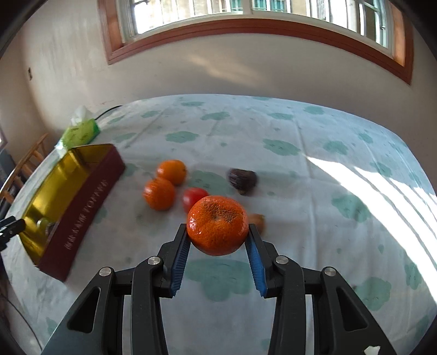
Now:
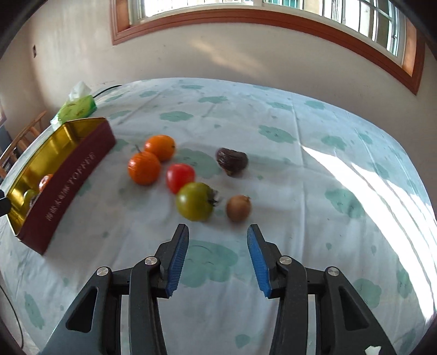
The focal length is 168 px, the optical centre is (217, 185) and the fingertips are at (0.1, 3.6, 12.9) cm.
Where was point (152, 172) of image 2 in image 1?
[168, 198]
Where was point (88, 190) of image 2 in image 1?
[104, 217]
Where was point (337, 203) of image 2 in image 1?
[344, 209]
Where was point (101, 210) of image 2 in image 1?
[121, 236]
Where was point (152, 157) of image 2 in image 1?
[167, 183]
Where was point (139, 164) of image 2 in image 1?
[155, 191]
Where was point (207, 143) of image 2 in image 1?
[216, 163]
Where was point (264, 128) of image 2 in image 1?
[268, 141]
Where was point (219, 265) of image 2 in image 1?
[240, 279]
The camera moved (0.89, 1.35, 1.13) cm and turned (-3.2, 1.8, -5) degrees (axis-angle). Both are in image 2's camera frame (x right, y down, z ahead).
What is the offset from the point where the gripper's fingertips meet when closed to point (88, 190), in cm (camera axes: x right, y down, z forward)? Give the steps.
Match in image 1: (104, 217)
Lens distortion: too large to triangulate
Depth by eye ≈ 18.5 cm
Right of the camera ≈ -18.0 cm
Down from the camera ≈ 0.7 cm
From the fingertips = (right, down, depth) - fingertips = (-18.0, 0.7, 18.5) - (0.1, 3.6, 12.9) = (-18.1, -2.9, 5.6) cm
Between the fingers? no
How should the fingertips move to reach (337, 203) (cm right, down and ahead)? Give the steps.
Match in image 1: (344, 209)
Lens distortion: too large to triangulate
Depth by eye ≈ 17.1 cm
Right of the camera ≈ 15.2 cm
Down from the camera ≈ 2.3 cm
From the fingertips = (right, down, depth) - fingertips = (15.2, 2.3, 17.1) - (0.1, 3.6, 12.9) = (15.1, -1.3, 4.2) cm
Between the fingers? no
